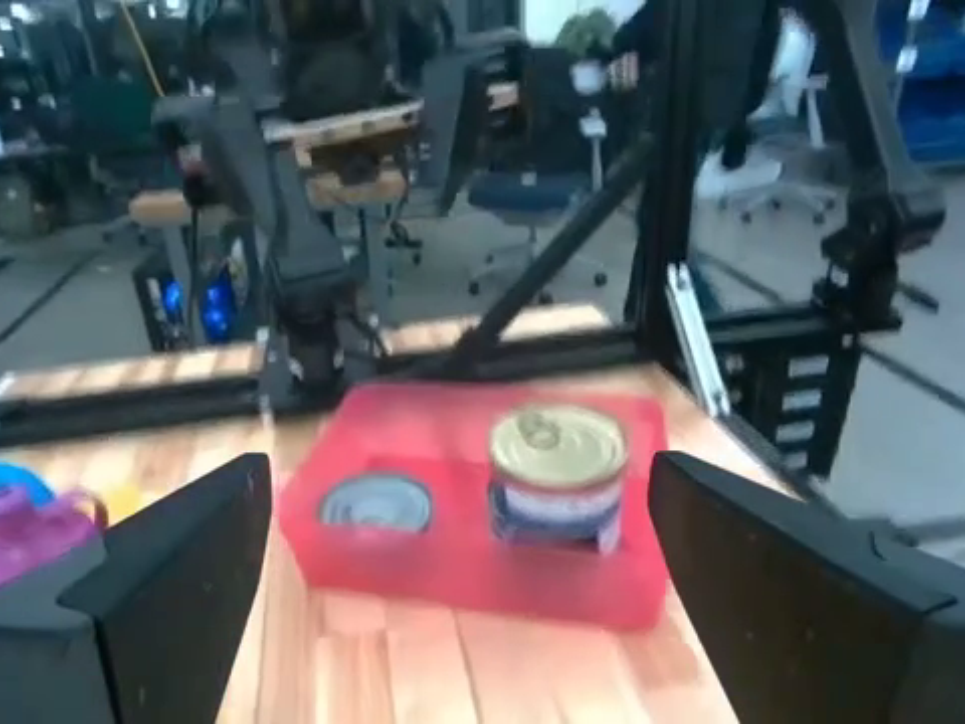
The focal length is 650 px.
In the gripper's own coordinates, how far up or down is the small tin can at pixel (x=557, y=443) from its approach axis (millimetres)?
Down: 124 millimetres
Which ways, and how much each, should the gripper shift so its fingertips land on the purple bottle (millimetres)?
Left: 146 millimetres, down: 79 millimetres, forward: 99 millimetres
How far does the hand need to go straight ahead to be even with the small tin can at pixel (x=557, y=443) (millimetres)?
263 millimetres
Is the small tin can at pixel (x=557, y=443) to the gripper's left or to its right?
Right
